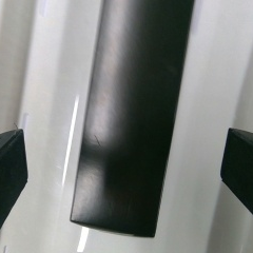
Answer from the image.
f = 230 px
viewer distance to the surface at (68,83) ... 18 centimetres.
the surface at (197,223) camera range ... 18 centimetres.
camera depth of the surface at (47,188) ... 19 centimetres.
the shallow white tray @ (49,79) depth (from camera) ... 18 centimetres.
